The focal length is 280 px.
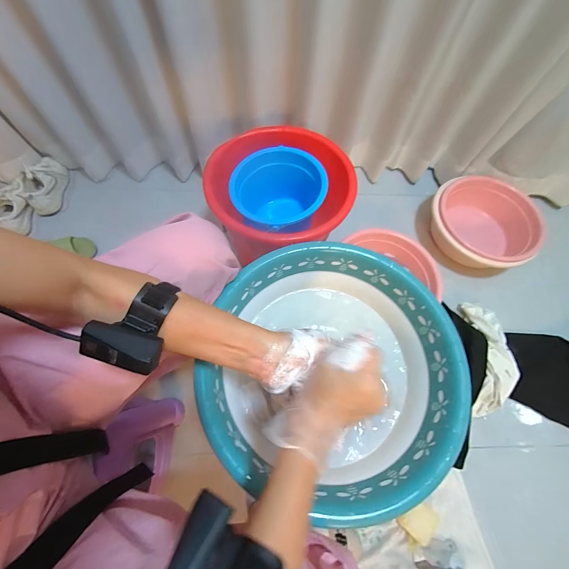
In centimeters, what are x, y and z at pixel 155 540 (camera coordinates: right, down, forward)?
(-14.7, 29.4, 31.9)

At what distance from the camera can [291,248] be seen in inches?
18.04

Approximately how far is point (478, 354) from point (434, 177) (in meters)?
0.669

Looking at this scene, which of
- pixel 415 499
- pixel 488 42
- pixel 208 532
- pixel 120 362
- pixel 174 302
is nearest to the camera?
pixel 208 532

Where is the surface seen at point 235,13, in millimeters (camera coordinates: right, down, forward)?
(-124, -685, 703)

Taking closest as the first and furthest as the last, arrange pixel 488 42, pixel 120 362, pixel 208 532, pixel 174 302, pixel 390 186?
pixel 208 532 < pixel 120 362 < pixel 174 302 < pixel 488 42 < pixel 390 186

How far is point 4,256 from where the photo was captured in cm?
20.9

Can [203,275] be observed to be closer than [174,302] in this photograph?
No

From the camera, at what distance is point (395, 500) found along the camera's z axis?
1.077 feet

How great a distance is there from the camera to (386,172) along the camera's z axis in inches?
40.27

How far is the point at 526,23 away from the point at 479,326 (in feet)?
2.375

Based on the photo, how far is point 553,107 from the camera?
72.5cm

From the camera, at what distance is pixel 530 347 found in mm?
799

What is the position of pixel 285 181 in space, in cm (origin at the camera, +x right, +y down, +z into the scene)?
(0.2, -25.8, 70.0)

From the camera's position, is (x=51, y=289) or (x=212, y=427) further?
(x=212, y=427)

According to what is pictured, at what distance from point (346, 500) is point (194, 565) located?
20.0cm

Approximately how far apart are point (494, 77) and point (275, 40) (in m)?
0.598

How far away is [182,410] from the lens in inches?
27.68

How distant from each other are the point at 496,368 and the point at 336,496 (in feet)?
1.947

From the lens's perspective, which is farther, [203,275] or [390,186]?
[390,186]

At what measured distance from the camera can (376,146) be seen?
94.9cm

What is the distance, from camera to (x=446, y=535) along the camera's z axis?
604 millimetres

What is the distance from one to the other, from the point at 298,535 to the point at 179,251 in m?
0.307
